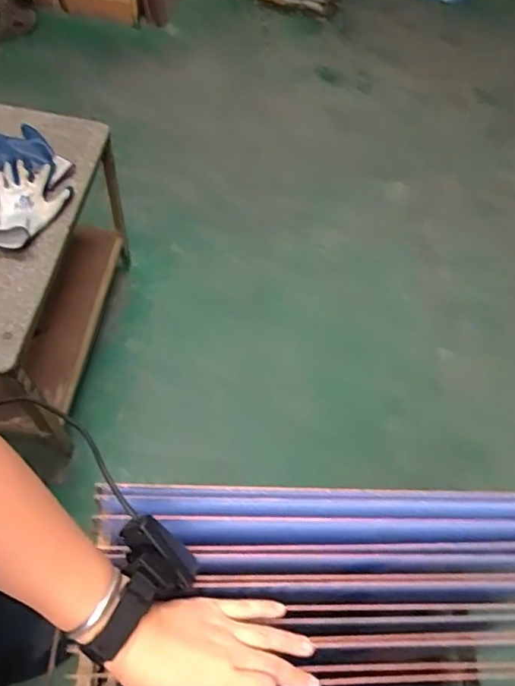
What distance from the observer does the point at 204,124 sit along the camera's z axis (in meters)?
1.891

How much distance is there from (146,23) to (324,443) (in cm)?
164.4

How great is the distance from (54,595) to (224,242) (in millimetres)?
1418

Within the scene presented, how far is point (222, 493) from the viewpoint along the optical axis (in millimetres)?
529

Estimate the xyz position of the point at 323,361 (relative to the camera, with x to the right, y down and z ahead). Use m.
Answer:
(0.195, 0.054, 1.576)

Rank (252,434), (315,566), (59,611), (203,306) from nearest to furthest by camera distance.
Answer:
(59,611) → (315,566) → (252,434) → (203,306)

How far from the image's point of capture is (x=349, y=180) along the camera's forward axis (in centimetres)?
202.6

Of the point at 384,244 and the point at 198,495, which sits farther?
the point at 384,244

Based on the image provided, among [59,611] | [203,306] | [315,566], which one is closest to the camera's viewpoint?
[59,611]

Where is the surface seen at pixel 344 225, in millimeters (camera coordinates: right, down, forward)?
(294, -396, 1781)

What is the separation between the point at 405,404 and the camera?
1513 mm

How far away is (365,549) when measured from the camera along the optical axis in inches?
20.76

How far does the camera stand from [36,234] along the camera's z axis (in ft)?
3.184

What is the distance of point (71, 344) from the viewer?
1286mm

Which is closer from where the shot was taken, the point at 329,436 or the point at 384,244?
the point at 329,436

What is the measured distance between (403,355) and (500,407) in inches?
11.88

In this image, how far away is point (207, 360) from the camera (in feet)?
5.032

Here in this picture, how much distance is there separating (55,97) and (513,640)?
1.993 m

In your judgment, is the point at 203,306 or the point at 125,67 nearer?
the point at 203,306

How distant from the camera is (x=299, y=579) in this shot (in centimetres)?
50.9

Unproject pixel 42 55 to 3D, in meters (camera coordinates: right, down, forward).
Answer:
(-0.754, -1.015, 1.863)

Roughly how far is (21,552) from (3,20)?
2110 millimetres

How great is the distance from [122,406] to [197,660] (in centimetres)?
104.2
